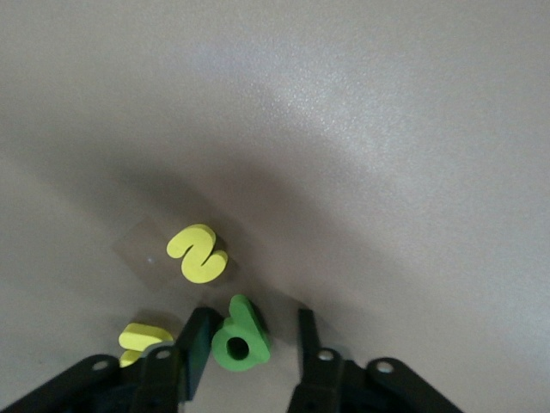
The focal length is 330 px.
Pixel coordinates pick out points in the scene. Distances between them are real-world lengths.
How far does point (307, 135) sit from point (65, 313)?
0.139 meters

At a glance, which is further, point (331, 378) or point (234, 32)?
point (234, 32)

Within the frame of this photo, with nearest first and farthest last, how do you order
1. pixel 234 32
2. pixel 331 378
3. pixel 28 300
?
pixel 331 378, pixel 234 32, pixel 28 300

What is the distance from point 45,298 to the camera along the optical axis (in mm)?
154

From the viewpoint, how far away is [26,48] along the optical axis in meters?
0.133

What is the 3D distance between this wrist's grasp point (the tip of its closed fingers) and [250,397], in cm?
3.4

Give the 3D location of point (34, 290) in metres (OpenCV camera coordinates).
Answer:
(-0.113, 0.038, 0.153)

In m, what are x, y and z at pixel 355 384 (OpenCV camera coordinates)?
(0.025, 0.057, 0.107)

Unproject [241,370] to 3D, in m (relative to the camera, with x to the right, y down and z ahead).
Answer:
(-0.016, 0.074, 0.152)

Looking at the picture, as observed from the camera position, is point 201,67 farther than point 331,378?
Yes

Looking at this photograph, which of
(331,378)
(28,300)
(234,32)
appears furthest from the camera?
(28,300)

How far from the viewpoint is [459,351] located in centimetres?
15.9

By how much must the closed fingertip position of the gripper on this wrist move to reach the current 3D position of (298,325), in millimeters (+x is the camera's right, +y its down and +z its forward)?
(20, -8, -18)

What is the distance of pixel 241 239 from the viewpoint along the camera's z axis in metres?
0.148

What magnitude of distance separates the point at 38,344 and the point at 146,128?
11.7cm

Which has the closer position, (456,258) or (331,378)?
(331,378)

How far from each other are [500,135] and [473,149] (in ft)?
0.041

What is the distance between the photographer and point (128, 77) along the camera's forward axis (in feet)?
0.443

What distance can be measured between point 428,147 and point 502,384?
4.88 inches

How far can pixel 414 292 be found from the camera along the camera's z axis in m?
0.153

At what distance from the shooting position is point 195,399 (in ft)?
0.539

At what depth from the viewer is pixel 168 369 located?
10.8 centimetres

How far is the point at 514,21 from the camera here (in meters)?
0.131

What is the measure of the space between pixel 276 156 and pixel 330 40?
51mm

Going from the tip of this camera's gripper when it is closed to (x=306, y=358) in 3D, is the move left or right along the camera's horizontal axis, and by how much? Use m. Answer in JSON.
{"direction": "right", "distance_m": 0.021}

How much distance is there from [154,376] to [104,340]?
7.0cm

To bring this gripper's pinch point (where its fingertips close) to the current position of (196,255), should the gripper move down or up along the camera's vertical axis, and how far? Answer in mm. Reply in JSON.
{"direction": "up", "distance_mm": 40}
